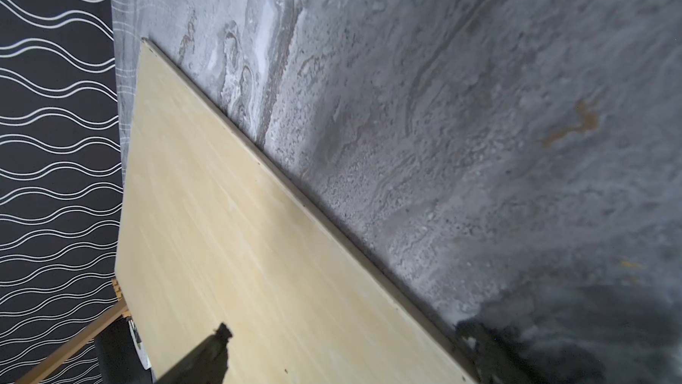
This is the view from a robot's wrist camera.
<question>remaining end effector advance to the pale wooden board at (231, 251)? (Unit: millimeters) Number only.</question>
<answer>84</answer>
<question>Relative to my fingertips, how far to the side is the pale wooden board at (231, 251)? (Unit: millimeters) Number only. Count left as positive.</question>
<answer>+86</answer>
